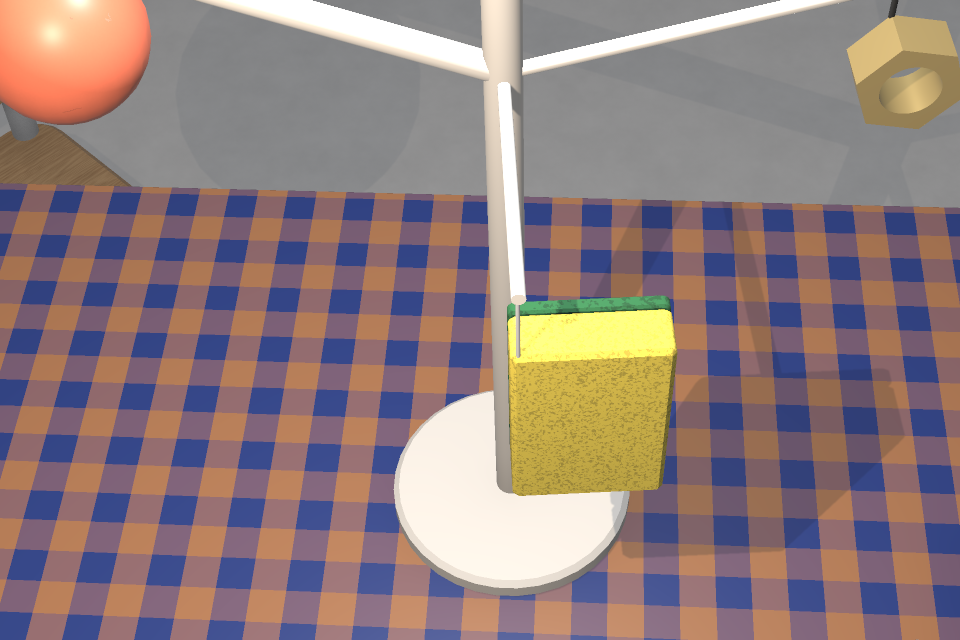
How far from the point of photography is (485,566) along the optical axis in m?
0.83

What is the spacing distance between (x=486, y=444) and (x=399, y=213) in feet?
0.63

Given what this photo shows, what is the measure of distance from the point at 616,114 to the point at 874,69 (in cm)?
178.1

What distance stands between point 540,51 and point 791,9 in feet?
6.18

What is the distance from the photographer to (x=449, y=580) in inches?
33.01

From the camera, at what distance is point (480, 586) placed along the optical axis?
829 mm

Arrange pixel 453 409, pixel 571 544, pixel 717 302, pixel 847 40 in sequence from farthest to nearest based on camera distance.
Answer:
pixel 847 40, pixel 717 302, pixel 453 409, pixel 571 544

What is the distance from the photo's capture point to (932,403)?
2.966 feet

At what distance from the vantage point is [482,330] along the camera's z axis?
945 millimetres

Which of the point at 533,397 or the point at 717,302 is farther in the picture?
the point at 717,302

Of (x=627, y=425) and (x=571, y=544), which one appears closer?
(x=627, y=425)

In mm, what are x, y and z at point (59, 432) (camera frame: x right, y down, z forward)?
(-236, 63, 907)

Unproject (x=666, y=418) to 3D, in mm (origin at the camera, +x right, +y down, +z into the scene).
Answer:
(72, 38, 621)

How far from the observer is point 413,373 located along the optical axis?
3.040 ft

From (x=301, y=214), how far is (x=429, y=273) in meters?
0.10

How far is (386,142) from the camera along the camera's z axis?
2357mm

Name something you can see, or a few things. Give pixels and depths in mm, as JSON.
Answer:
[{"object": "sponge", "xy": [590, 394], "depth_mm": 606}]

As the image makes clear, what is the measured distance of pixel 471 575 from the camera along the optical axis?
0.83 metres
